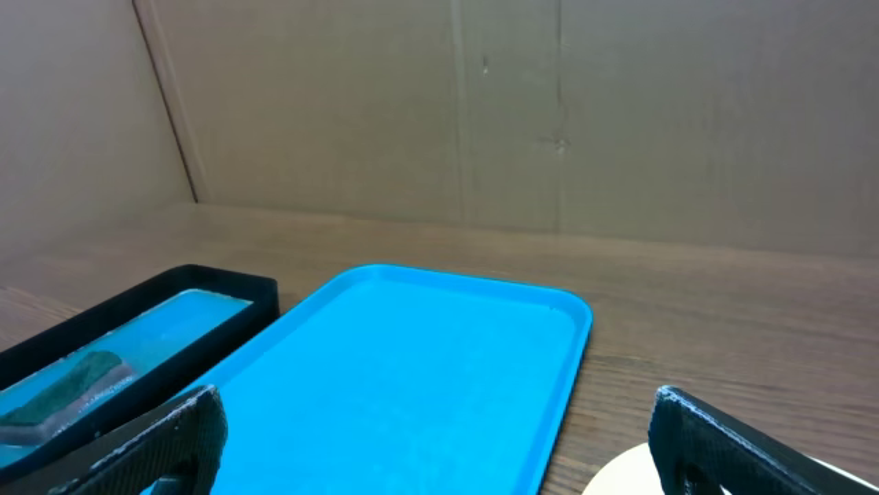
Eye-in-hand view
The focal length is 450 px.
Input: Report the sponge @ (32, 424)'s offset above or below the gripper's aim line in the gripper's own frame. (Unit: inches)
Output: I'd say 7.9 inches down.
